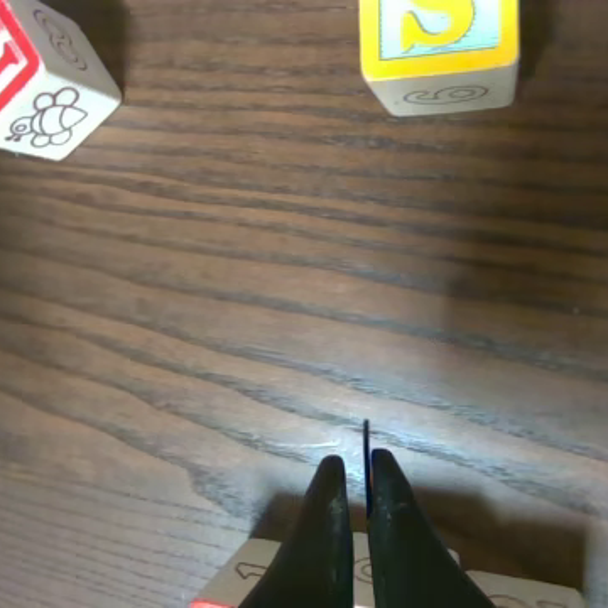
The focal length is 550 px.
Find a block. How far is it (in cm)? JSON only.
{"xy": [438, 43], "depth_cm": 10.4}
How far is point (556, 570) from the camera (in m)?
0.135
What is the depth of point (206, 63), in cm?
15.1
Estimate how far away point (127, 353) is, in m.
0.165
